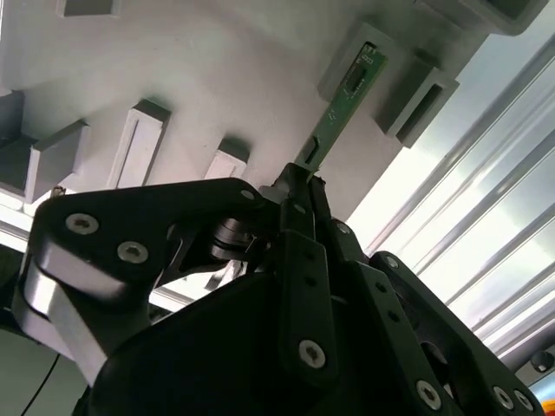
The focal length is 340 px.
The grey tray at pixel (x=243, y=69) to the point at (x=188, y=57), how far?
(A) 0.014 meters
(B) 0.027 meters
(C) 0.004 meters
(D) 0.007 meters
(B) 0.027 meters

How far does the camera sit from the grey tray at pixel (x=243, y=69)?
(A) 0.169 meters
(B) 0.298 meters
(A) 0.169 meters

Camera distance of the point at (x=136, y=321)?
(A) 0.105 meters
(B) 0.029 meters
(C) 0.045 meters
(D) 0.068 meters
(D) 0.068 meters

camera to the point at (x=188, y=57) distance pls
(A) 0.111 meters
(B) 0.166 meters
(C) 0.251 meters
(B) 0.166 meters

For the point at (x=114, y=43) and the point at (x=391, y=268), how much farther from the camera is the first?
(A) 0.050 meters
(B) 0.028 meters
(A) 0.050 meters

